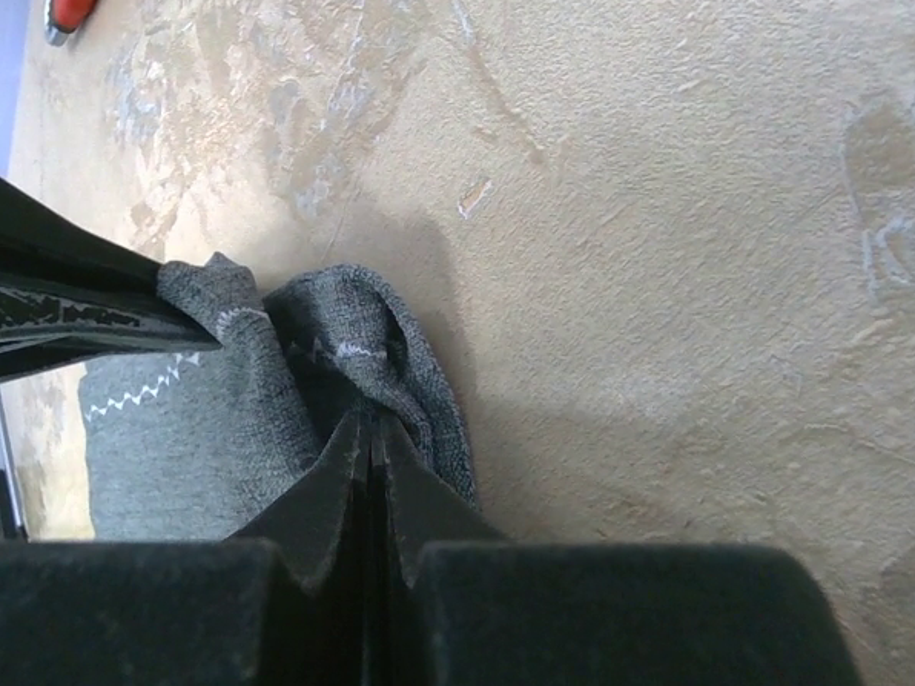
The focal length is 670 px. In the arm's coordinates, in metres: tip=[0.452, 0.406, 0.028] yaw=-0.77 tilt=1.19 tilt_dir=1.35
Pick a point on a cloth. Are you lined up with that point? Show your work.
Cloth: pixel (209, 421)
Where the gripper would land if lowered vertically: (399, 421)
Offset right in the picture ~ -0.081 m
Offset up in the picture ~ -0.005 m
Picture right, in the arm's axes = (cos(yaw), sin(yaw)) = (cos(-0.77), sin(-0.77)) = (0.718, -0.696)
Picture up, in the arm's axes = (-sin(yaw), cos(yaw)) = (0.696, 0.718)
Move = offset right * picture right + offset up * picture up = -0.081 * (0.718, -0.696) + (-0.005) * (0.696, 0.718) = (-0.062, 0.053) m
Target = tip + move = (0.452, 0.406) + (-0.062, 0.053) = (0.390, 0.459) m
Distance to move = sqrt((-0.062)**2 + 0.053**2) = 0.082 m
Lined up (within 0.02 m)? 0.082 >= 0.02, so no
